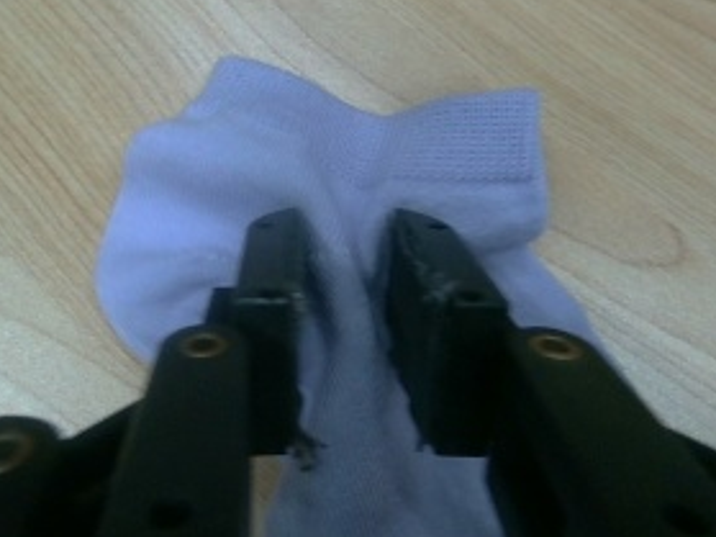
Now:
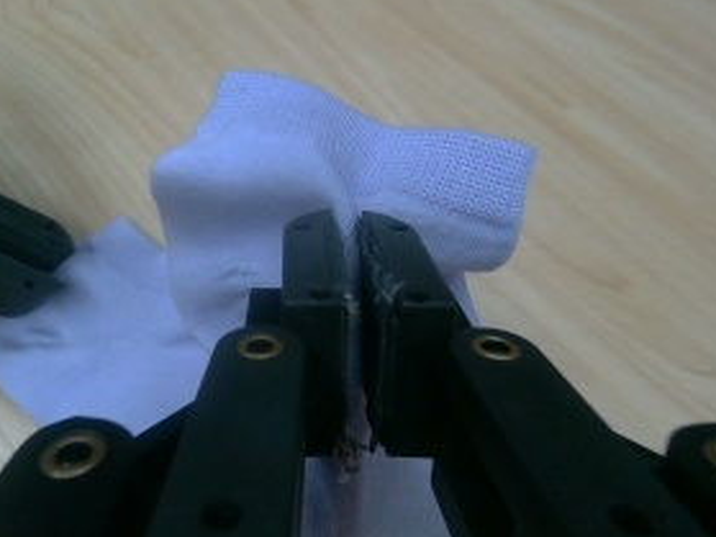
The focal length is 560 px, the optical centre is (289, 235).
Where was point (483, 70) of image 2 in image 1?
out of view
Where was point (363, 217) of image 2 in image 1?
moved
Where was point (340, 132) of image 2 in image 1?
moved
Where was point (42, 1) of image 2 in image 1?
out of view
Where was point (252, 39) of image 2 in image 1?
out of view
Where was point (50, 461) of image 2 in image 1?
on the gripper
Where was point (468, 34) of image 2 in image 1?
out of view
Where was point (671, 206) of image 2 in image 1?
out of view
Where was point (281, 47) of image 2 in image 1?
out of view
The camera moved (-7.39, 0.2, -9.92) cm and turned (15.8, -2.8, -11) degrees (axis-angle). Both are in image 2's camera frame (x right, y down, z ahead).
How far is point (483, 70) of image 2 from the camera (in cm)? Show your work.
Same point in image 1: out of view, so can't triangulate
Estimated depth ≈ 27.7 cm
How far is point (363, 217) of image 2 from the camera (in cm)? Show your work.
Same point in image 1: it moved, so can't triangulate
Estimated depth ≈ 10.3 cm
